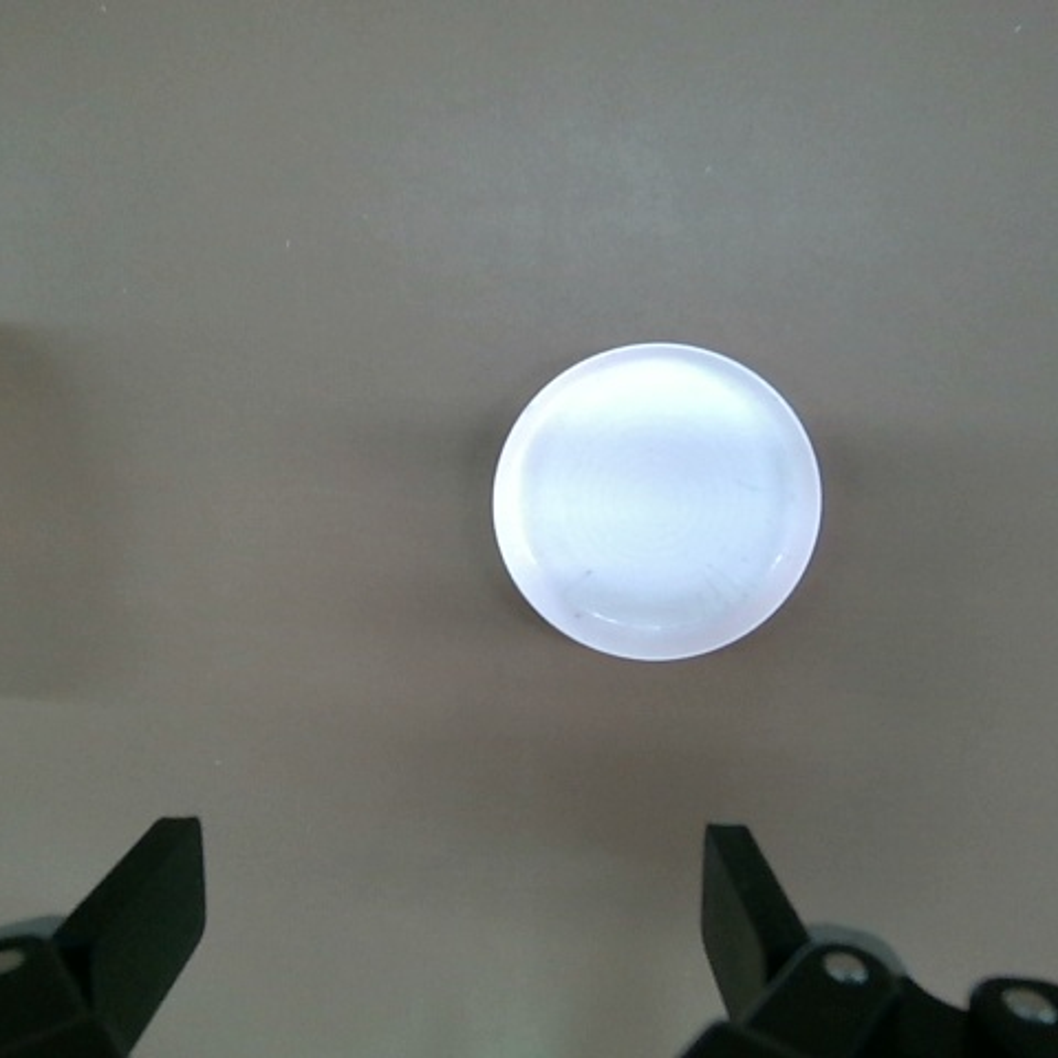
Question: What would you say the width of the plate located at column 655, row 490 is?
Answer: 19 centimeters

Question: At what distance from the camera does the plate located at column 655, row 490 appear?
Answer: 50 centimeters

